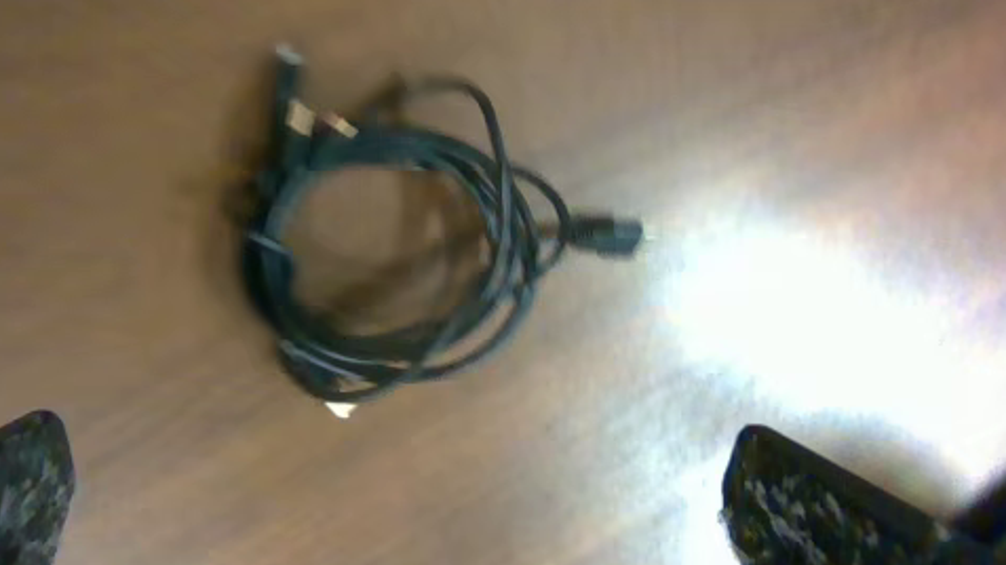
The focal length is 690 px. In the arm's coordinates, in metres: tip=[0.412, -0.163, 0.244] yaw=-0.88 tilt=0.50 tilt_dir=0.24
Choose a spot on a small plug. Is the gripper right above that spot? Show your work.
Small plug: pixel (606, 235)
Spot straight below the gripper: (292, 280)
Gap right in the picture ≈ 0.171 m
Gap up in the picture ≈ 0.021 m
Picture right, in the arm's axes = (cos(yaw), sin(yaw)) = (cos(-0.88), sin(-0.88)) = (0.637, -0.771)
Picture up, in the arm's axes = (-sin(yaw), cos(yaw)) = (0.771, 0.637)
Move = gap right · picture right + gap up · picture up = 0.171 · (0.637, -0.771) + 0.021 · (0.771, 0.637) = (0.125, -0.118) m
Goal = tip + move = (0.412, -0.163) + (0.125, -0.118) = (0.537, -0.281) m
Length of the move = √(0.125² + (-0.118)²) = 0.172 m
Lined up (within 0.02 m)? 0.172 ≥ 0.02, so no
